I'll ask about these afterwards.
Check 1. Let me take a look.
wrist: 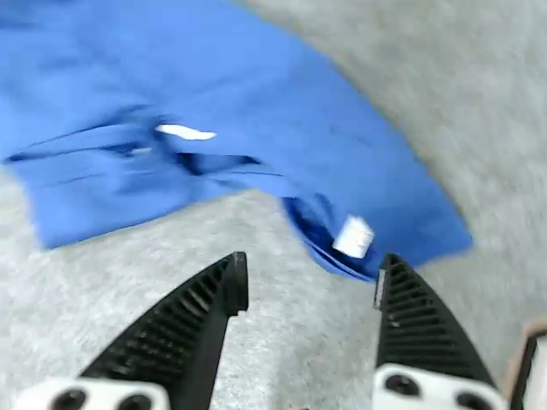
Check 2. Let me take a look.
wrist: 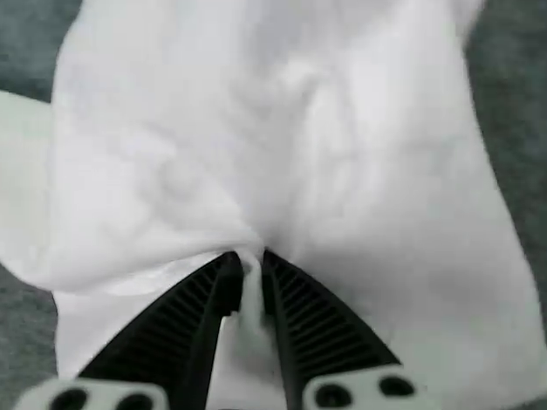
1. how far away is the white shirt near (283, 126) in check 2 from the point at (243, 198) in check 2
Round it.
~1 in
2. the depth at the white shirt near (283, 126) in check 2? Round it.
~5 in
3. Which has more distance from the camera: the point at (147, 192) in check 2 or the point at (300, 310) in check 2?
the point at (147, 192) in check 2
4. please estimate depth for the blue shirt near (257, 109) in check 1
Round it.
~10 in
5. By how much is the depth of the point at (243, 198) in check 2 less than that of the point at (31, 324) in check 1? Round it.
6 in
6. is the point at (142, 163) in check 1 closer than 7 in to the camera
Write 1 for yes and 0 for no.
0
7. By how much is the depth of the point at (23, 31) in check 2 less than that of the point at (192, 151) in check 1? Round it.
5 in
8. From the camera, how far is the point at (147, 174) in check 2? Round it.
~5 in
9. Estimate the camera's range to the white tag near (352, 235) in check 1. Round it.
~10 in
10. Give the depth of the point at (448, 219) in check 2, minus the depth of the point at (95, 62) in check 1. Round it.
-5 in
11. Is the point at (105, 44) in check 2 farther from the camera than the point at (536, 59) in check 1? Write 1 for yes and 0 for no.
0
